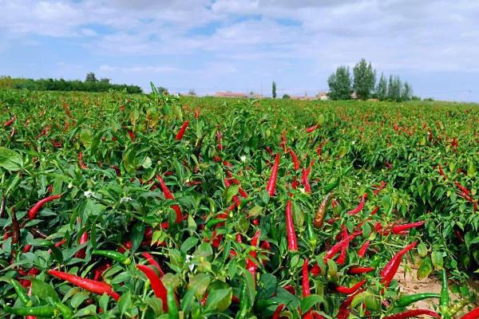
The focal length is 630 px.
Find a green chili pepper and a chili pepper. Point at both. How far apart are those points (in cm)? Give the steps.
Green chili pepper: at (32, 311), depth ≈ 89.8 cm
Chili pepper: at (86, 284), depth ≈ 97.6 cm
Difference across the image ≈ 6.2 cm
Depth difference = 97.6 − 89.8 = 7.8 cm
Total distance = √(difference across the image² + depth difference²) = √(6.2² + 7.8²) = 10.0 cm
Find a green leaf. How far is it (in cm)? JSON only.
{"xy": [43, 289], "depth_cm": 96.4}
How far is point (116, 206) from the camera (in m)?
1.058
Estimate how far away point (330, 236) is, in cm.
122.2
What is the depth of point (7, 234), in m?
1.135
